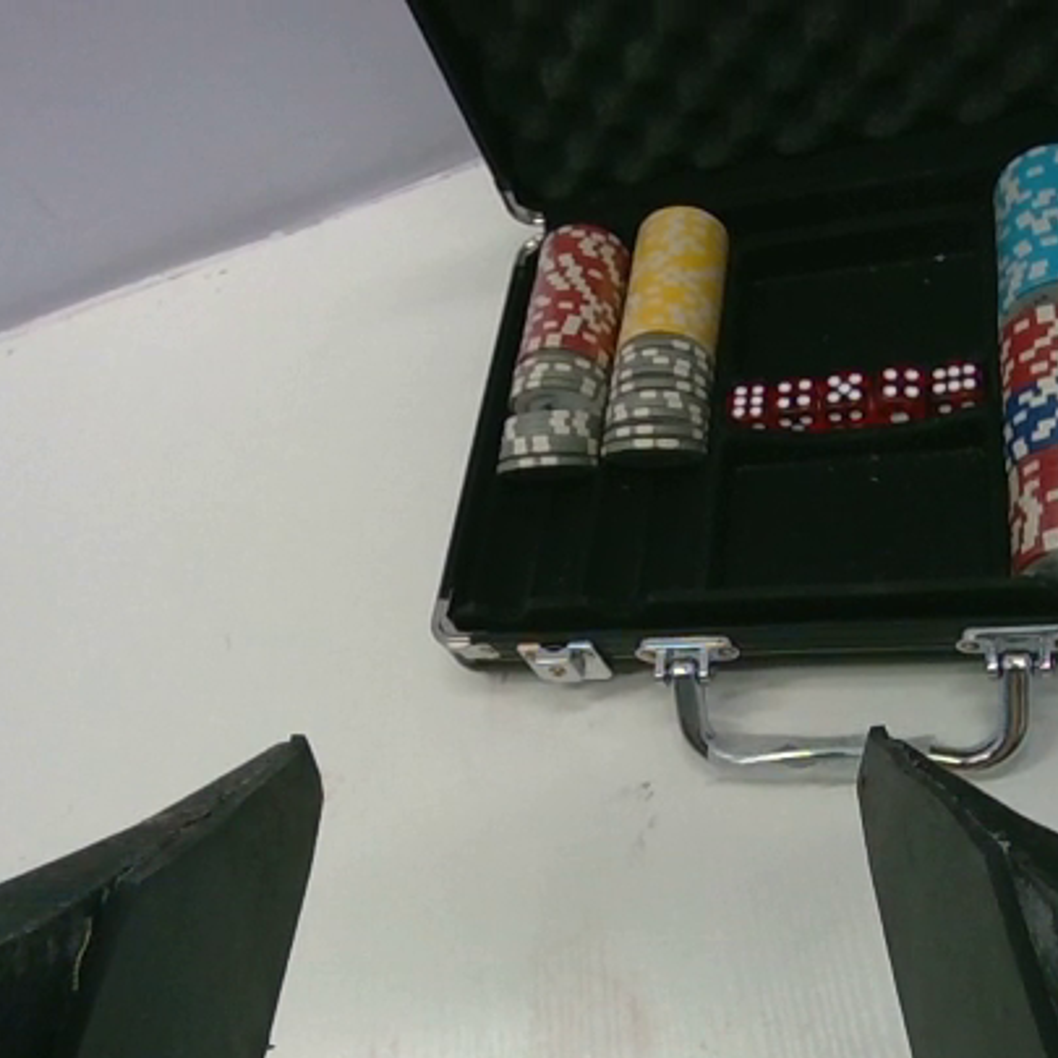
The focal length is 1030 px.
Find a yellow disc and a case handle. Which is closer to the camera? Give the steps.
Yellow disc: pixel (677, 288), depth ≈ 40.2 cm
Case handle: pixel (1014, 651), depth ≈ 30.7 cm
Depths: 30.7 < 40.2
Answer: case handle
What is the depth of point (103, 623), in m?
0.482
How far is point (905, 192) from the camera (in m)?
0.401
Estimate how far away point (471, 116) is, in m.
0.415
